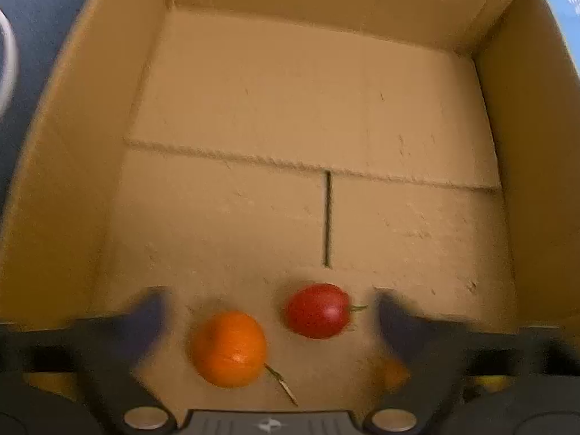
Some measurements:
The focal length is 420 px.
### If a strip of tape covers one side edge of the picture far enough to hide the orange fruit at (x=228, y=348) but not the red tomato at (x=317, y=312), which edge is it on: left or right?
left

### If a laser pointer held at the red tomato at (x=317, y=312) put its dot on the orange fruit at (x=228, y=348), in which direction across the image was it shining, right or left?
left

